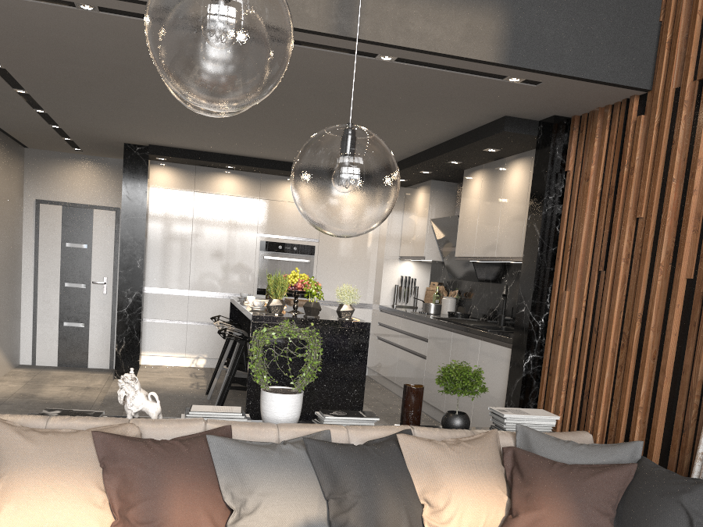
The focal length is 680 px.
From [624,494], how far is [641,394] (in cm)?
87

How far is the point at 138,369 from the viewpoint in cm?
748

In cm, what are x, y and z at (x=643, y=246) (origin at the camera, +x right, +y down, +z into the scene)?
(158, -9, 376)

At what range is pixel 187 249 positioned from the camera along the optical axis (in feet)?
26.0

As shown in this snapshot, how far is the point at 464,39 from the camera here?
3.64 metres

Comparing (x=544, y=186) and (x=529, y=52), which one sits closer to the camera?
(x=529, y=52)

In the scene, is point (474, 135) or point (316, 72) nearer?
point (316, 72)

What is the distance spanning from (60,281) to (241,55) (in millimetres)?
8270

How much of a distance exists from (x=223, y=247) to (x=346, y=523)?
572 cm

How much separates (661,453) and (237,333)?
11.8 feet

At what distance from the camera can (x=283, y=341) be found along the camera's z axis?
5028 mm

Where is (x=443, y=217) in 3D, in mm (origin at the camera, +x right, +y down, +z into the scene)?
(918, -448, 6985)

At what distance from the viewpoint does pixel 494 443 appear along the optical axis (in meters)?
3.13

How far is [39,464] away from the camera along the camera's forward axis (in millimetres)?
2493

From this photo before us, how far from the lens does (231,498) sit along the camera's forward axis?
8.60 ft

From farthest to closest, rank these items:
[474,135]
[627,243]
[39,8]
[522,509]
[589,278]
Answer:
[474,135]
[589,278]
[627,243]
[39,8]
[522,509]

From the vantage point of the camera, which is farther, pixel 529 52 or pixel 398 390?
pixel 398 390

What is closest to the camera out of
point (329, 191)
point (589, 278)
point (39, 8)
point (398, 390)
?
point (329, 191)

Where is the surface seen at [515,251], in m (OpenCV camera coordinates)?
(1.27, -0.08, 5.37)

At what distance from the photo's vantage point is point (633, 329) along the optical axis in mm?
3736

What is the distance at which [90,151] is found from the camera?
8301mm

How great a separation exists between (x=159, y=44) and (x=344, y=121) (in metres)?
4.38

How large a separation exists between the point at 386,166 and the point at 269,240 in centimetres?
678
